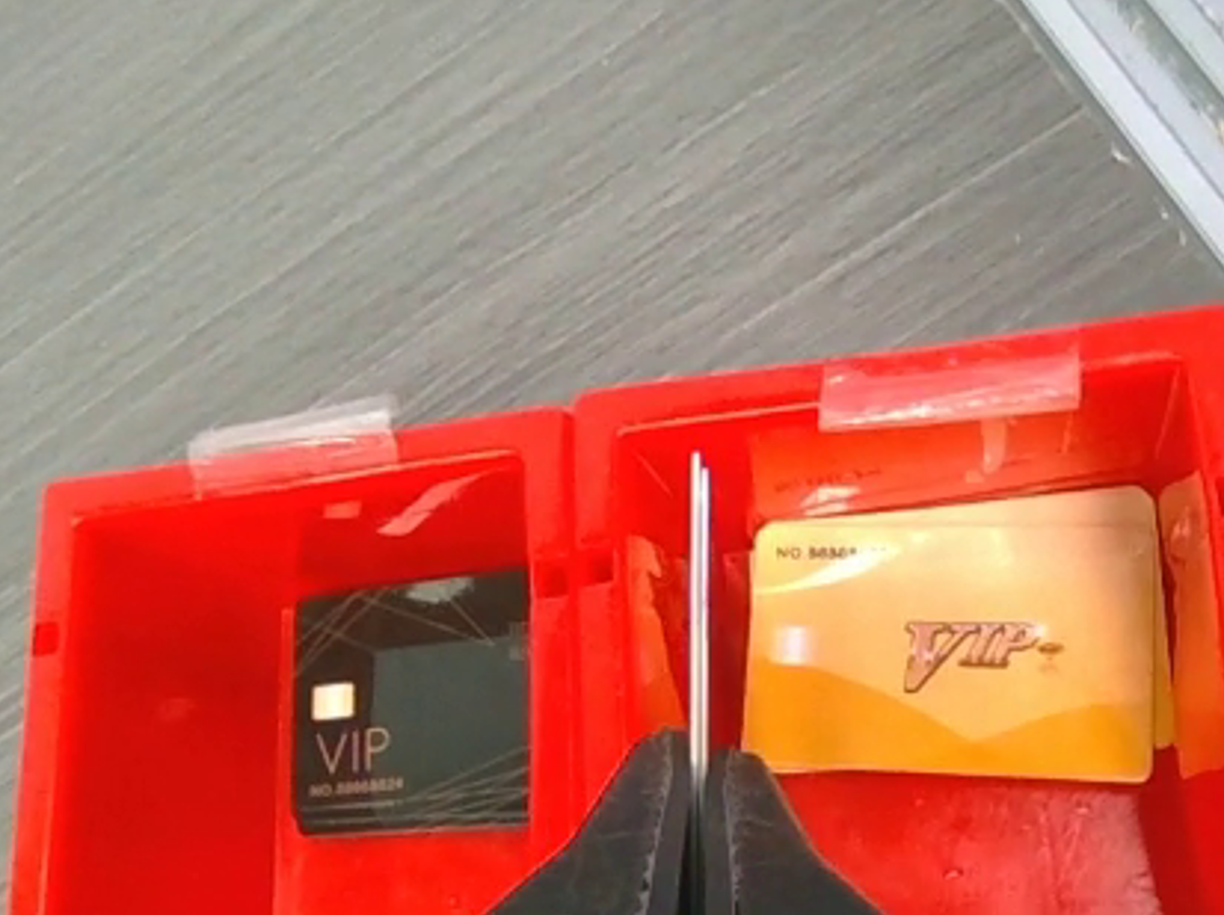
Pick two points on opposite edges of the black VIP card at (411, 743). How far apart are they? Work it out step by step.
Actual size ≈ 6.0 cm
Edge pixels: (411, 584), (411, 830)
Size in the image = 830 − 584 = 246 px
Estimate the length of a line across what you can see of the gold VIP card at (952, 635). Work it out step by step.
Actual size ≈ 5.8 cm
Edge pixels: (952, 507), (952, 771)
Size in the image = 771 − 507 = 264 px
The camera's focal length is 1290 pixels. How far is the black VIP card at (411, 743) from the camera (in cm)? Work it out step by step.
Depth = focal length × actual size / size in the image = 1290 × 6.0 / 246 = 31.5 cm
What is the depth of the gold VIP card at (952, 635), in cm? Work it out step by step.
Depth = focal length × actual size / size in the image = 1290 × 5.8 / 264 = 28.3 cm
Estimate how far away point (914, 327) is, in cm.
31.7
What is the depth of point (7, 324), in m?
0.393
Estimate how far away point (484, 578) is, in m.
0.315
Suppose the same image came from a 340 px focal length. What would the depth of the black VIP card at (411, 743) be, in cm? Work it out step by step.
Depth = focal length × actual size / size in the image = 340 × 6.0 / 246 = 8.3 cm
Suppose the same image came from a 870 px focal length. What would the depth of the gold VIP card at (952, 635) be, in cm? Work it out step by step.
Depth = focal length × actual size / size in the image = 870 × 5.8 / 264 = 19.1 cm
